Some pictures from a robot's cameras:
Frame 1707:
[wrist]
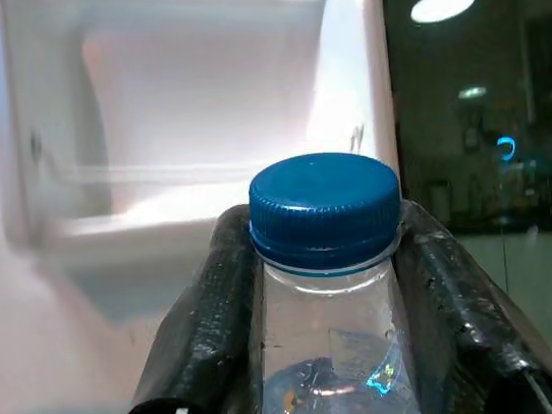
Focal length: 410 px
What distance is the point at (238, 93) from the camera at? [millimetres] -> 263
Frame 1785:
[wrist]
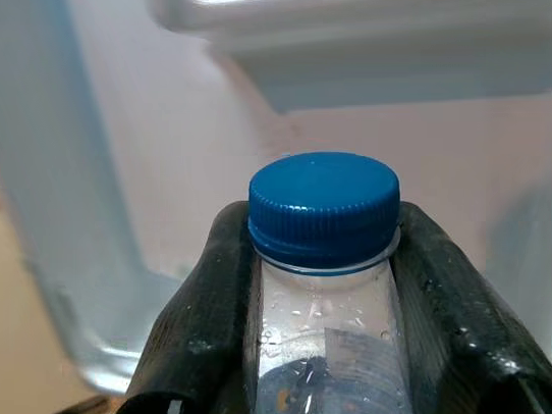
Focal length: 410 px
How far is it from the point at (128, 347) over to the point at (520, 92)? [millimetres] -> 292
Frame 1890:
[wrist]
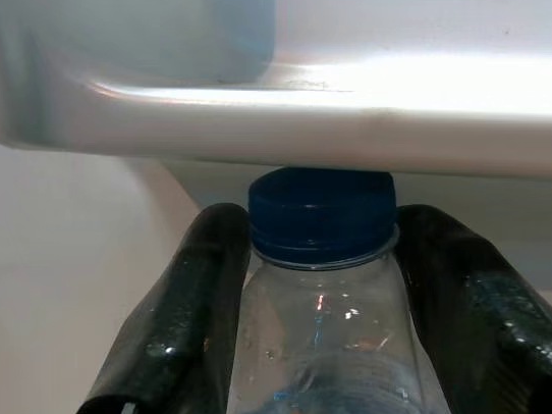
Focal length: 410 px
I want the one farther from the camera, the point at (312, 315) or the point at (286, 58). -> point at (286, 58)
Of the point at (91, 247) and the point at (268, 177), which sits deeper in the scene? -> point at (91, 247)
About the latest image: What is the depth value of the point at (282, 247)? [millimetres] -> 77
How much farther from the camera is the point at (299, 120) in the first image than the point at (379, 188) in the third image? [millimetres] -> 191
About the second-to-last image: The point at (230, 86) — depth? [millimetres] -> 236
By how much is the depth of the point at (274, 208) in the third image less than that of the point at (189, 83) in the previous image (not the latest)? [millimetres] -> 170
